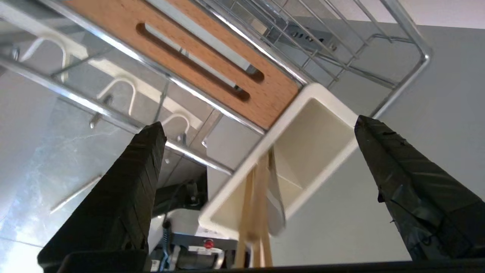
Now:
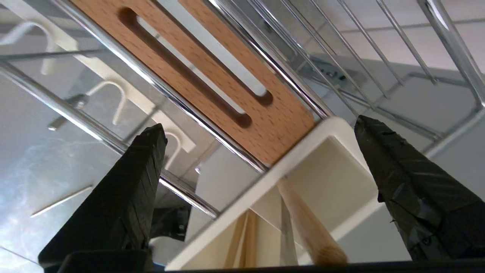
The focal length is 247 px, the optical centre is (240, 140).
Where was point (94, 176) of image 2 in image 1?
[101, 167]
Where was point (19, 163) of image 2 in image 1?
[27, 165]
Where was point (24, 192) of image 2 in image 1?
[37, 191]
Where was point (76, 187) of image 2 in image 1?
[86, 179]
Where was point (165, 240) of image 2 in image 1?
[181, 212]
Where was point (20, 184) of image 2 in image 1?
[33, 184]
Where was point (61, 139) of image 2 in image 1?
[61, 137]
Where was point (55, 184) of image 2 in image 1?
[65, 179]
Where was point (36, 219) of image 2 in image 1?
[56, 214]
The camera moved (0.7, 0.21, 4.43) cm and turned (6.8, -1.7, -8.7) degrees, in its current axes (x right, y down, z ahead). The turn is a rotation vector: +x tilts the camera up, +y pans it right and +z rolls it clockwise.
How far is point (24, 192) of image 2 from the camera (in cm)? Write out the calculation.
Match in image 1: (37, 191)
Lens distortion: small
Corrected for the turn = (37, 191) rotated by (-6.8, 1.7, 8.7) degrees = (37, 189)
Shift in x = 37 − 24 = 13 px
Pixels from centre = 37 − 240 = -203 px
Depth = (focal length × move right − pixels from centre × move ahead) ÷ shift = (247 × 0.7 − (-203) × 4.43) ÷ 13 = (172.9 − (-899.29)) ÷ 13 = 1072.19 ÷ 13 = 82.5 cm
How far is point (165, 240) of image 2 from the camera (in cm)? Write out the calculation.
Match in image 1: (181, 212)
Lens distortion: small
Corrected for the turn = (181, 212) rotated by (-6.8, 1.7, 8.7) degrees = (174, 235)
Shift in x = 174 − 165 = 9 px, too small to triangulate
Depth by eye ≈ 61.8 cm
